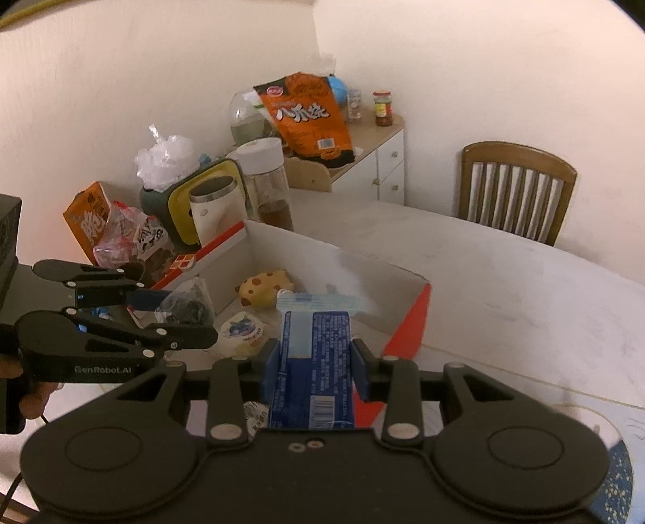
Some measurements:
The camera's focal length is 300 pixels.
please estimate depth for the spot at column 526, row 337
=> 0.324 meters
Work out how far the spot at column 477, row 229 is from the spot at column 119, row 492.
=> 0.592 meters
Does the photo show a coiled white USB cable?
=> No
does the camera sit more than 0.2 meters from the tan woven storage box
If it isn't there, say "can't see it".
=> can't see it
